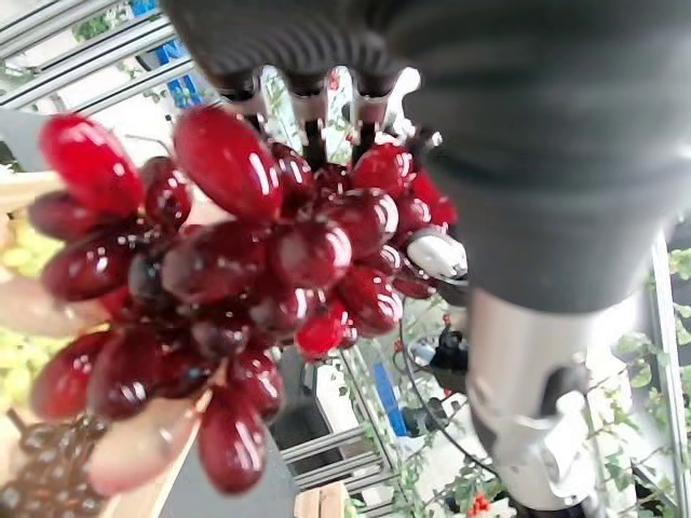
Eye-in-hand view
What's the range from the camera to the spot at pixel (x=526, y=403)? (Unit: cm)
10.2 cm

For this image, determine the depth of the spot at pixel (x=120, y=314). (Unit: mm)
133 mm

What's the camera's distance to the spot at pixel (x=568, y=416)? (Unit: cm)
10.3 cm

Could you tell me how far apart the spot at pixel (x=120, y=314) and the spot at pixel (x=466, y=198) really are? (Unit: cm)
13.5 cm

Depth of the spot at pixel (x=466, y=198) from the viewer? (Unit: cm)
7.2 cm

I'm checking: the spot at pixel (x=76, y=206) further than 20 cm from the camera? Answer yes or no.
No

